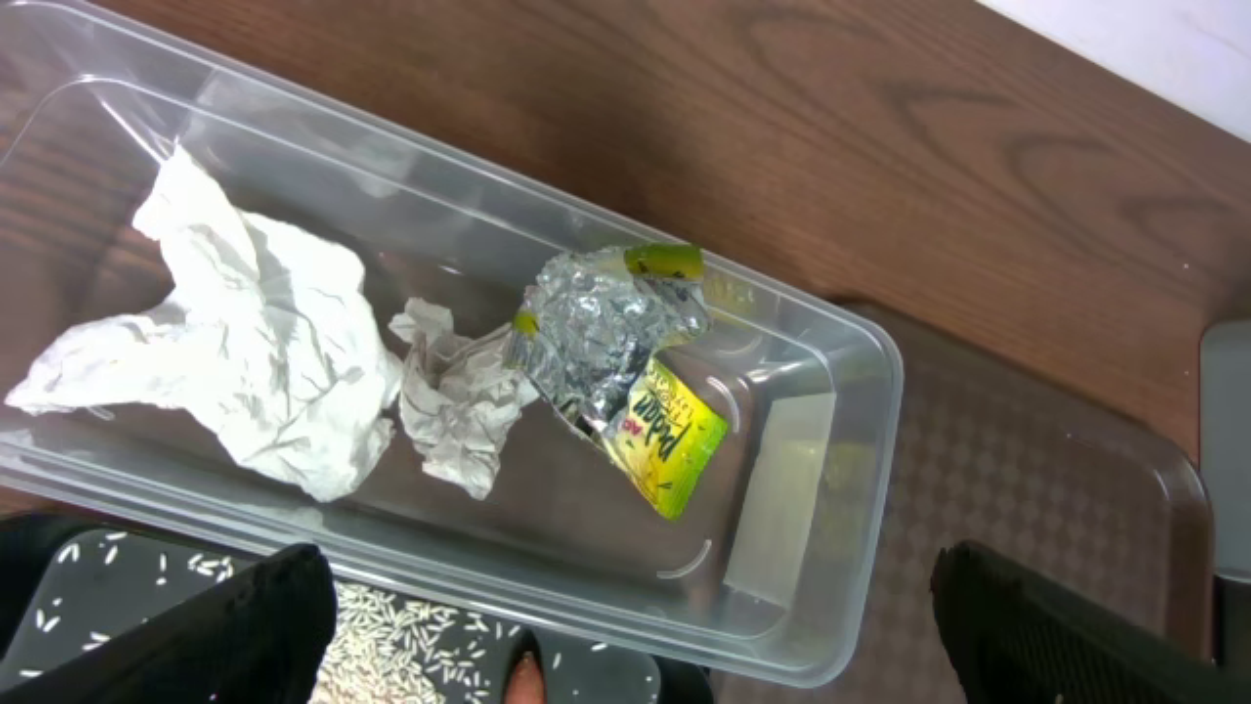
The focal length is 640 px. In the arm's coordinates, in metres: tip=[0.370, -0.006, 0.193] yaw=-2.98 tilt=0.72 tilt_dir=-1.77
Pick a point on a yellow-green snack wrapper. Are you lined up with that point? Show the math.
Yellow-green snack wrapper: pixel (661, 437)
Spot straight below the gripper: (491, 518)
Gap right in the picture ≈ 0.074 m
Gap up in the picture ≈ 0.038 m
Picture right, in the arm's axes = (cos(yaw), sin(yaw)) = (cos(-2.98), sin(-2.98)) = (-0.987, -0.161)
Picture up, in the arm's axes = (-sin(yaw), cos(yaw)) = (0.161, -0.987)
Move = gap right × picture right + gap up × picture up = 0.074 × (-0.987, -0.161) + 0.038 × (0.161, -0.987) = (-0.067, -0.049) m
Goal = tip + move = (0.370, -0.006) + (-0.067, -0.049) = (0.303, -0.055) m
Distance to move = √((-0.067)² + (-0.049)²) = 0.083 m
Lined up (within 0.02 m)? 0.083 ≥ 0.02, so no
